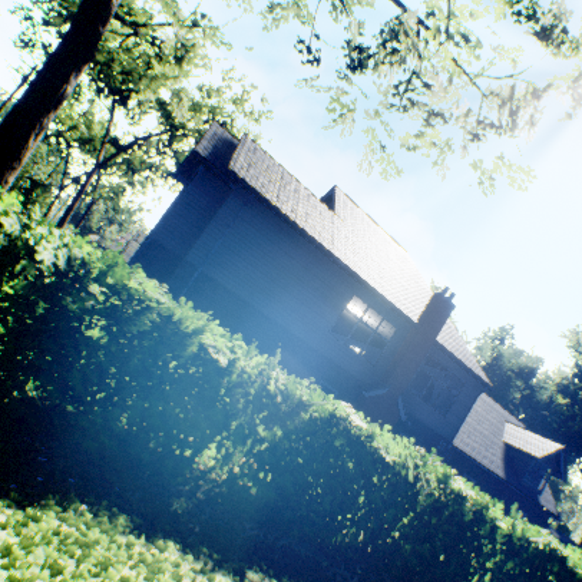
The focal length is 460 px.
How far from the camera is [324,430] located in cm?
769

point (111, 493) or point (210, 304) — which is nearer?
point (111, 493)

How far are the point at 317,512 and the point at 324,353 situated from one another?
11164 millimetres

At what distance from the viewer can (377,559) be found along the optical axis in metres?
9.20

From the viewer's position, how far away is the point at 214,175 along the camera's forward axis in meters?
16.9

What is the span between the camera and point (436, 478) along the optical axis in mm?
8997

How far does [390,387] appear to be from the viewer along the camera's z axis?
19.2 metres

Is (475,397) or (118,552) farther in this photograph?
(475,397)

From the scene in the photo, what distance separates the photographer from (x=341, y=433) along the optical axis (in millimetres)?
7694

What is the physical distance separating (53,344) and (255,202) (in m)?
11.7

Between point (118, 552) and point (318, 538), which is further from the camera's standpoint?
point (318, 538)

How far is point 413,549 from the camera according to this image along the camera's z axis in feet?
28.6

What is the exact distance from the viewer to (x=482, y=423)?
2523cm

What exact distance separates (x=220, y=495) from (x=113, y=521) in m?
2.92

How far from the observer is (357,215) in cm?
2339

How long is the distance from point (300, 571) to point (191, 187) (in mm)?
13504

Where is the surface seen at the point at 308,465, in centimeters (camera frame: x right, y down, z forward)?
(35, 317, 809)

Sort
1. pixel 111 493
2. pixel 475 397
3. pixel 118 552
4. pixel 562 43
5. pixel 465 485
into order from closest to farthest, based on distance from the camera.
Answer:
pixel 118 552, pixel 111 493, pixel 562 43, pixel 465 485, pixel 475 397

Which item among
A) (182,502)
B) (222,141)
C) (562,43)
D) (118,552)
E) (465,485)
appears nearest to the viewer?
(118,552)

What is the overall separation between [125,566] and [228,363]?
10.4 ft

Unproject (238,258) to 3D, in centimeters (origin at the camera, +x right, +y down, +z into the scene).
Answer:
(-179, -109, 1717)

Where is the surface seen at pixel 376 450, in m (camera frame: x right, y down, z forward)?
(1.64, 3.05, 8.35)

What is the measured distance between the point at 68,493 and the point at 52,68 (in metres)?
6.11
